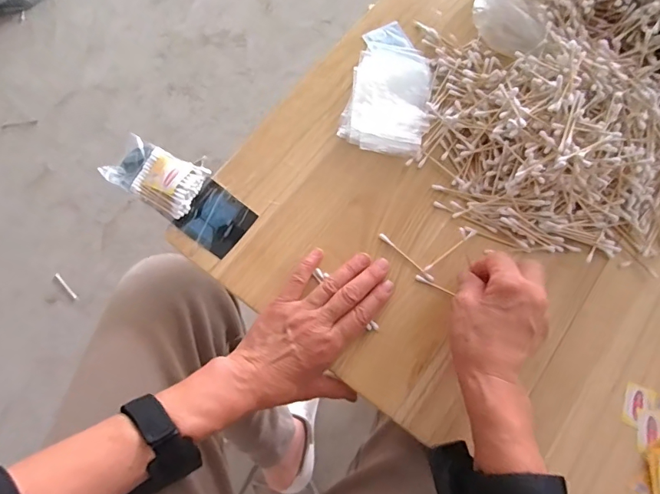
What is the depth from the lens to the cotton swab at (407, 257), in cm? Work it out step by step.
Opposite edges: (379, 234), (432, 281)
True size across the line of sight: about 7.5 cm
Apparent size = sqrt((432 - 379)^2 + (281 - 234)^2) = 71 px
Focal length: about 430 px
Distance = focal length * true size / apparent size = 430 * 7.5 / 71 = 45.4 cm
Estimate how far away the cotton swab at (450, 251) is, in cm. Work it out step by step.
Opposite edges: (421, 271), (475, 230)
True size across the line of sight: about 7.1 cm
Apparent size = sqrt((475 - 421)^2 + (271 - 230)^2) = 68 px
Distance = focal length * true size / apparent size = 430 * 7.1 / 68 = 44.9 cm
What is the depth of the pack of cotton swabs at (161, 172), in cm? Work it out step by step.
Opposite edges: (101, 166), (182, 217)
True size across the line of sight: about 10.4 cm
Apparent size = sqrt((182 - 101)^2 + (217 - 166)^2) = 96 px
Distance = focal length * true size / apparent size = 430 * 10.4 / 96 = 46.6 cm
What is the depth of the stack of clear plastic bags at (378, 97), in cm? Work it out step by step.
Opposite edges: (397, 21), (362, 149)
True size across the line of sight: about 15.2 cm
Apparent size = sqrt((397 - 362)^2 + (149 - 21)^2) = 133 px
Distance = focal length * true size / apparent size = 430 * 15.2 / 133 = 49.1 cm
